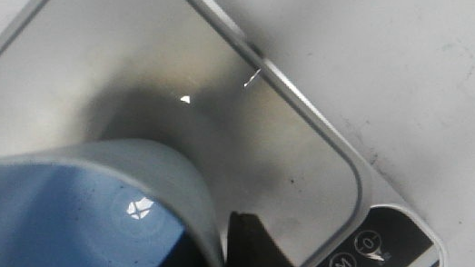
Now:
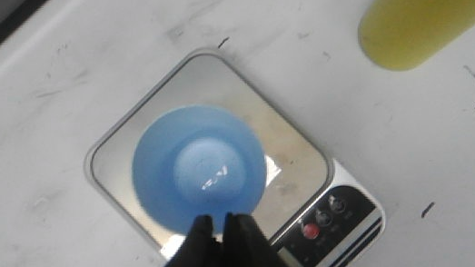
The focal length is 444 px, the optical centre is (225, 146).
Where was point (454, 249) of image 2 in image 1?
out of view
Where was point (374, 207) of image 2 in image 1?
[429, 244]
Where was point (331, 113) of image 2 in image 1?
[362, 66]
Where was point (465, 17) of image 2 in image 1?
out of view
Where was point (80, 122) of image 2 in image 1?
out of view
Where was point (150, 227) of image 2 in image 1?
out of view
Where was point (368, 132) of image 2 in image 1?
[424, 101]
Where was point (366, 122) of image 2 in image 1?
[422, 83]
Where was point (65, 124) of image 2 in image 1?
out of view
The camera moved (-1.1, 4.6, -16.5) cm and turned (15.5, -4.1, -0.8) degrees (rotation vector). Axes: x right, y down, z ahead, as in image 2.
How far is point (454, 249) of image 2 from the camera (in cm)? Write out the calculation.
Same point in image 1: out of view, so can't triangulate
Estimated depth ~ 34.1 cm
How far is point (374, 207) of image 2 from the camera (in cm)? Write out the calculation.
Same point in image 1: (429, 244)
Lens distortion: small
With the camera's turn undone = (429, 244) rotated by (-15.5, 4.1, 0.8) degrees = (492, 392)
Parallax in y = 392 - 207 = 185 px
Pixels from centre = 392 - 146 = 246 px
Depth = (focal length * move down - pixels from centre * move ahead) / parallax = (444 * 4.6 - 246 * (-16.5)) / 185 = (2042.4 - (-4059)) / 185 = 6101.4 / 185 = 33.0 cm
